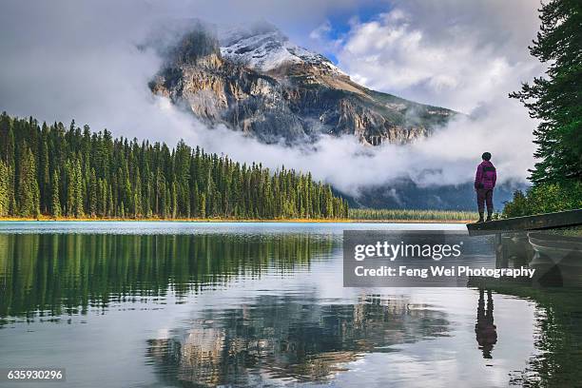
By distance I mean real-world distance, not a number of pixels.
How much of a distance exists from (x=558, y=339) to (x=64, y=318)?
14760mm

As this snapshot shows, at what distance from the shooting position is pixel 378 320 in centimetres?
2191

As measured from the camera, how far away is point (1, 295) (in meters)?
27.3

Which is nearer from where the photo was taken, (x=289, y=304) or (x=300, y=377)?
(x=300, y=377)

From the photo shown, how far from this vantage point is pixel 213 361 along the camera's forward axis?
1515 cm

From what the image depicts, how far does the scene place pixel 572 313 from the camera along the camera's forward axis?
75.0 feet

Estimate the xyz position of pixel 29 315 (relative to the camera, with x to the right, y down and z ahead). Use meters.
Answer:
(-8.48, 3.94, 22.47)

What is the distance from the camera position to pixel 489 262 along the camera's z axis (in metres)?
49.9

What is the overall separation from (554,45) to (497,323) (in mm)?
35867

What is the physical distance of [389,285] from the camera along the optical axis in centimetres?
3412

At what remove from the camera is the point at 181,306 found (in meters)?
25.0

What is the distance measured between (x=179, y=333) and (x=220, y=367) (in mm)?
4830

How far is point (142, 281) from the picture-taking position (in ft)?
114

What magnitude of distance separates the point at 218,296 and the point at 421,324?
10.5 metres

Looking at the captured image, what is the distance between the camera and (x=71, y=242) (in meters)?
75.3

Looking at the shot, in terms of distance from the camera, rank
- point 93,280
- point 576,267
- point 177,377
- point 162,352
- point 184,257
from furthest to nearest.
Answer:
point 184,257 > point 576,267 > point 93,280 > point 162,352 > point 177,377

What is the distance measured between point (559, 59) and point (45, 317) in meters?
41.3

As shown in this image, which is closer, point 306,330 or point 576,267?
point 306,330

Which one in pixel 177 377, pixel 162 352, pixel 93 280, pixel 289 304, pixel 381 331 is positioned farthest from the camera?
pixel 93 280

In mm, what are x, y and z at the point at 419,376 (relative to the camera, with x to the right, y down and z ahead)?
(2597, 3671, 13945)

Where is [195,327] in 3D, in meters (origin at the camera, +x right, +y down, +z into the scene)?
(-2.78, 3.89, 20.16)

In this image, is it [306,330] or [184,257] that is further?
[184,257]

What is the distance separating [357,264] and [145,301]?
27.0 metres
